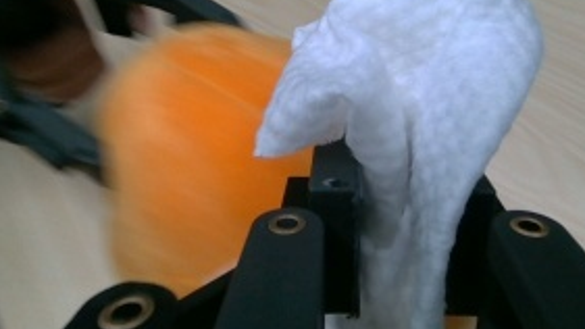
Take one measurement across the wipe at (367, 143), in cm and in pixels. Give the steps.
True size ≈ 4.3 cm
Edges: (266, 108), (475, 181)
Apparent size = √((475 - 266)² + (181 - 108)²) = 221 px
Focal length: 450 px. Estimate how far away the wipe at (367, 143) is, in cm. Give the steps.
Depth = focal length × true size / apparent size = 450 × 4.3 / 221 = 8.8 cm
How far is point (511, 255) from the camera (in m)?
0.061
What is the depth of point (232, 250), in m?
0.098
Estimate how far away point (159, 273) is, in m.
0.102
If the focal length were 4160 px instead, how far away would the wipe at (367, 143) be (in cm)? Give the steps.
Depth = focal length × true size / apparent size = 4160 × 4.3 / 221 = 80.9 cm
